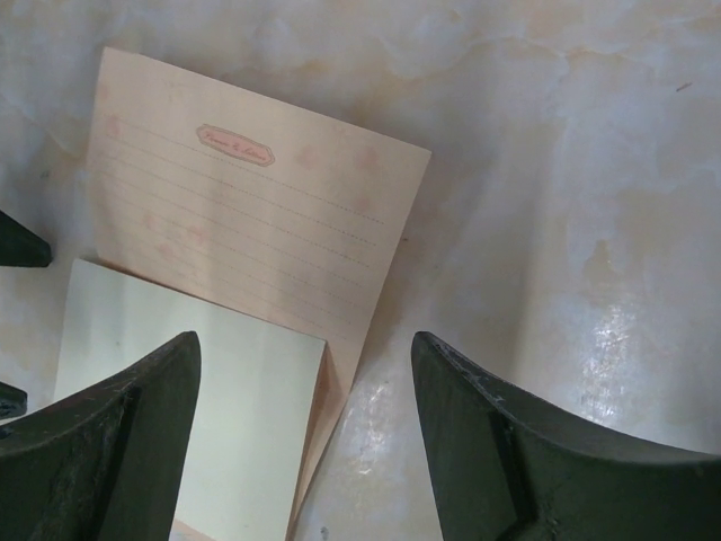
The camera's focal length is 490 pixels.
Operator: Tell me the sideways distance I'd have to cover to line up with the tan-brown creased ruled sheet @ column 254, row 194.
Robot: left 0.024 m
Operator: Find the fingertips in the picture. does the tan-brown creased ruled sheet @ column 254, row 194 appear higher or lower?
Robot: higher
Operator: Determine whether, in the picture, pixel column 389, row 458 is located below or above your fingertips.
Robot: below
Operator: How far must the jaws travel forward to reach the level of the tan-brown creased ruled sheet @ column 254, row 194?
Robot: 0.079 m
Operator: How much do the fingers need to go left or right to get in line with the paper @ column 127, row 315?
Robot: left 0.090 m
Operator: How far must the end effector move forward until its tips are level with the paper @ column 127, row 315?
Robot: 0.058 m
